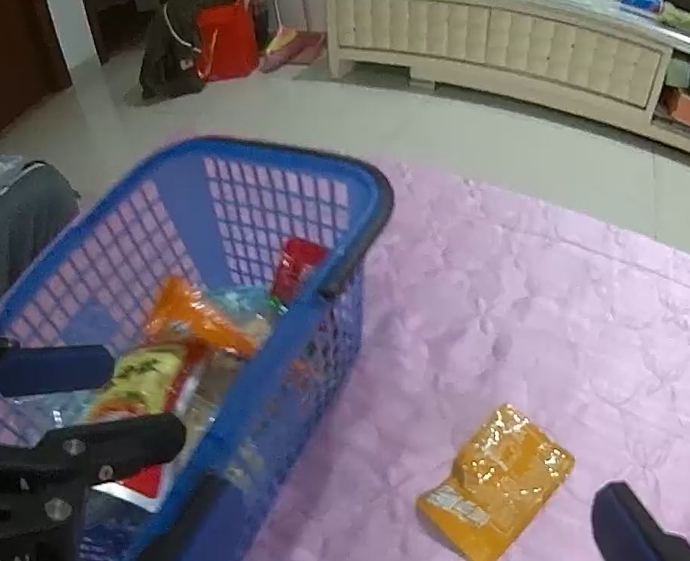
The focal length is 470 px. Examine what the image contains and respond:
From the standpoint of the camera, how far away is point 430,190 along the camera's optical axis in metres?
0.45

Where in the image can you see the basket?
(278, 157)

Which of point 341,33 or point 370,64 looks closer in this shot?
point 341,33

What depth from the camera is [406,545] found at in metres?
0.23

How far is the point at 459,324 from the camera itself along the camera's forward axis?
13.19 inches

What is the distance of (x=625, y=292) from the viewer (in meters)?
0.34

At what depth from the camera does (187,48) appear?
5.521ft

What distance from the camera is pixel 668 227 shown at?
1014 millimetres

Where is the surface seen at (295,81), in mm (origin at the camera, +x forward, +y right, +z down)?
(1732, -213, -781)

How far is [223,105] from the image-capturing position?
1680mm

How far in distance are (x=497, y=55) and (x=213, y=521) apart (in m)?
1.54

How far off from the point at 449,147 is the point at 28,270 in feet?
3.98

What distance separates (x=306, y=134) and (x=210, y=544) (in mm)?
1440

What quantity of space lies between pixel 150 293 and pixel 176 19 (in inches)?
69.14

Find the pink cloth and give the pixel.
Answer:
(647,372)

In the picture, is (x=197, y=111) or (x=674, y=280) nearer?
(x=674, y=280)

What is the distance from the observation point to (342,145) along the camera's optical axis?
4.464 ft

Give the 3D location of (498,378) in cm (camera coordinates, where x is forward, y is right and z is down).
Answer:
(30.1, 10.3, 6.5)

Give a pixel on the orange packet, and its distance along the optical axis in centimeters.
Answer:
(497, 483), 24.5 centimeters

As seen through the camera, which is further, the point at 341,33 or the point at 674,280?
the point at 341,33
